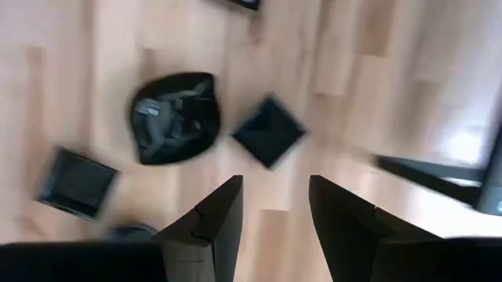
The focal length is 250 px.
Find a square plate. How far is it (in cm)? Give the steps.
Location: (269, 132)
Edge pixels: (249, 151), (288, 112)
Span in the image = √((288 − 249)² + (151 − 112)²) = 55 px
Actual span ≈ 5.9 cm
Depth = focal length × actual span / span in the image = 250 × 5.9 / 55 = 26.8 cm
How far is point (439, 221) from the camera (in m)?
0.342
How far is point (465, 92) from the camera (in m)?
0.311
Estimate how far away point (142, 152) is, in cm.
24.6
